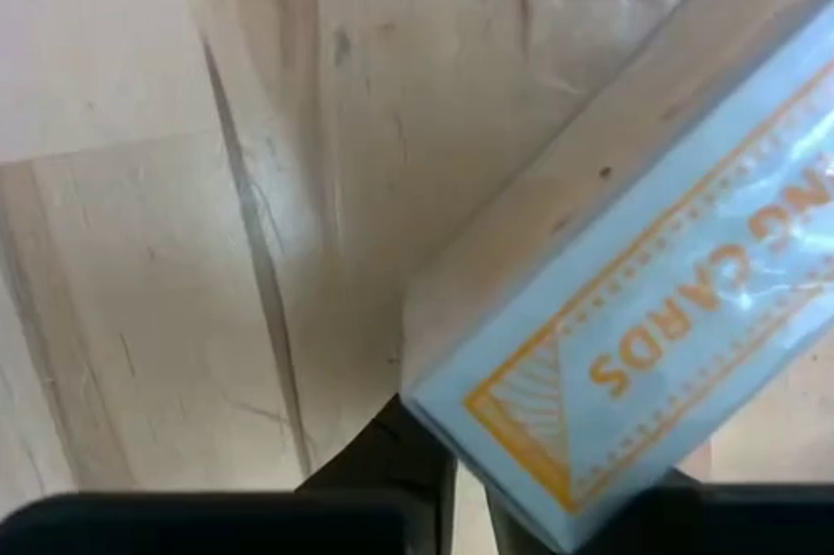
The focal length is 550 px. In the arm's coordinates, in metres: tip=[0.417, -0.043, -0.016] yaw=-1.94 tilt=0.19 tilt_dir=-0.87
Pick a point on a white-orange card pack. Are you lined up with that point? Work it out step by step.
White-orange card pack: at (579, 384)
Going straight down, the gripper lands at: (475, 379)
Error right in the image ≈ 0.000 m
Error up in the image ≈ 0.019 m
Image right, in the arm's axes = (cos(yaw), sin(yaw)) = (cos(-1.94), sin(-1.94)) = (-0.361, -0.933)
Image up, in the arm's axes = (-sin(yaw), cos(yaw)) = (0.933, -0.361)
Move = error right × image right + error up × image up = 0.000 × (-0.361, -0.933) + 0.019 × (0.933, -0.361) = (0.018, -0.007) m
Target = tip + move = (0.417, -0.043) + (0.018, -0.007) = (0.435, -0.050) m
Length of the move = √(0.018² + (-0.007)²) = 0.019 m
Lined up (within 0.02 m)? 0.019 < 0.02, so yes
